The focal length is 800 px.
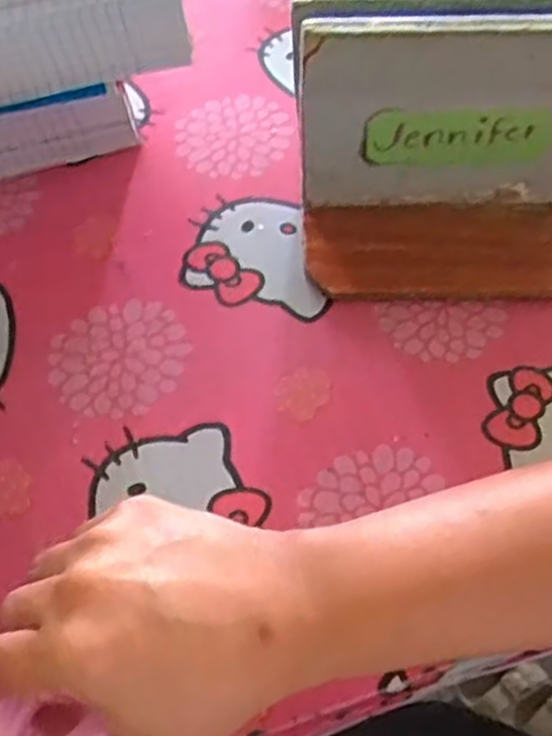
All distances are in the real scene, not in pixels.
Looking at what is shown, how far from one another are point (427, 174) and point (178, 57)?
139 millimetres

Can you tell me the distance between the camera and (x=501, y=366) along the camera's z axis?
0.39 m

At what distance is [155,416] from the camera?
0.38 metres

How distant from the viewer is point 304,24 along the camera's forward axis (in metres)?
0.34

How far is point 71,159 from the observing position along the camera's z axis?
451 millimetres

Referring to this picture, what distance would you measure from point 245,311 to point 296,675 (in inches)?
7.52

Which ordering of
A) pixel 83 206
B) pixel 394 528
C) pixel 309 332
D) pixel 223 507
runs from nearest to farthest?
pixel 394 528 → pixel 223 507 → pixel 309 332 → pixel 83 206

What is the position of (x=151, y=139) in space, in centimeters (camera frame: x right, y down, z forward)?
(-7.1, -13.1, 46.0)

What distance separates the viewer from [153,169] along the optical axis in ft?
1.48

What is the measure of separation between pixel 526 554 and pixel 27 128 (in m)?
0.33

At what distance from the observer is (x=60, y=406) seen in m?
0.39

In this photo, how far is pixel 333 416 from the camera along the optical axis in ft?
1.25

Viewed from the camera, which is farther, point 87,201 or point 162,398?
point 87,201

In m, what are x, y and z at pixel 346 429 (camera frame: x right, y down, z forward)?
(0.033, 0.029, 0.376)

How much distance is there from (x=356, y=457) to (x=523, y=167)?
0.562ft

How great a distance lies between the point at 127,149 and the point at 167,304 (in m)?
0.11

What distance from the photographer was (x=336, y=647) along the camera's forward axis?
0.27 m

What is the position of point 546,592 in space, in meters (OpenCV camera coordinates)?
(0.093, 0.077, 0.275)

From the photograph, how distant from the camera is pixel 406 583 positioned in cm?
26.8

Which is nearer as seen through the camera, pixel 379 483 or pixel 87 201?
pixel 379 483

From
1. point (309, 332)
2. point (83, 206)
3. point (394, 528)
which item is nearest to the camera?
point (394, 528)

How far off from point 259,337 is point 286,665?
0.18 metres

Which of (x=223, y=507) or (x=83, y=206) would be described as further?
(x=83, y=206)
